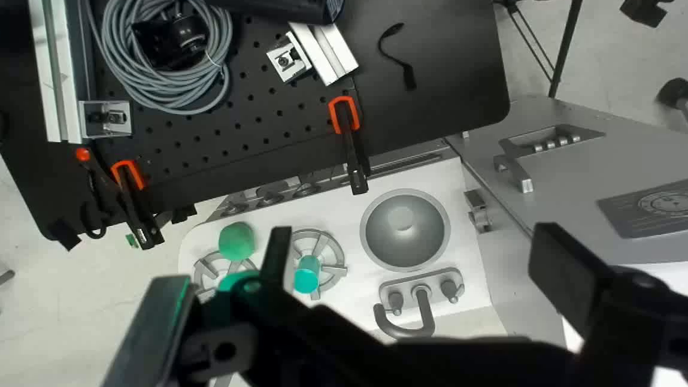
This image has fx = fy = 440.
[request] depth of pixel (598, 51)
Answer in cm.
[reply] 115.6
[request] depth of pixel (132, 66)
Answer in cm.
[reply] 49.8
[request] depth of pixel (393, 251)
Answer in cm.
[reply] 84.2
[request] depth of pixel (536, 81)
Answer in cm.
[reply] 118.9
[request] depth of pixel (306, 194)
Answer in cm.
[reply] 82.1
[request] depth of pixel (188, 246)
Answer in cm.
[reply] 85.6
